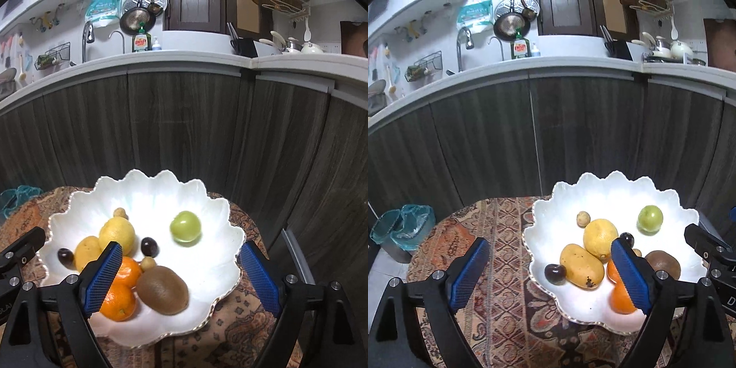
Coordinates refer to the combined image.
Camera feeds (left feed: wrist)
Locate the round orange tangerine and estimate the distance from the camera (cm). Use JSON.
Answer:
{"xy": [118, 303], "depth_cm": 14.8}

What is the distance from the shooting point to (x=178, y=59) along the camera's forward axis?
46.9 centimetres

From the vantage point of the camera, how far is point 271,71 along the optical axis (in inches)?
14.98

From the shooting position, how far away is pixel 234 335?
14.6cm

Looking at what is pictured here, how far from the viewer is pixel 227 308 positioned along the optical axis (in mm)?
179

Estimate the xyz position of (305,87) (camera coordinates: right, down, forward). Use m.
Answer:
(0.251, -0.205, 0.256)

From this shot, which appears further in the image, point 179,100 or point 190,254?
point 179,100

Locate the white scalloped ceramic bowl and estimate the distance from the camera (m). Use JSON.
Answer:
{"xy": [218, 226], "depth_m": 0.244}

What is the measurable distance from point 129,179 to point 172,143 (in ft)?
1.25

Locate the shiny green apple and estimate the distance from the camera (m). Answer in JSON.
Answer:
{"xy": [185, 226], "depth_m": 0.237}

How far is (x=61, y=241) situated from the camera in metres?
0.21

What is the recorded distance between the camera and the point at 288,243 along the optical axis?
13.67 inches

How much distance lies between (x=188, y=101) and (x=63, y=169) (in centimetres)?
65.1

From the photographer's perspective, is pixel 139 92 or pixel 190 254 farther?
pixel 139 92

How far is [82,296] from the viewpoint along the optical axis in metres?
0.06

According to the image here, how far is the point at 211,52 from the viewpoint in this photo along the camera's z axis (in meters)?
0.45

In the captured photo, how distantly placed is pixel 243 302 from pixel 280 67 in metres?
0.49

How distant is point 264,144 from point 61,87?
768mm

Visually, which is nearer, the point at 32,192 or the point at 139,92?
the point at 139,92

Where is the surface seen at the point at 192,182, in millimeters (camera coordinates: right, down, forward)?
(15, -4, 298)
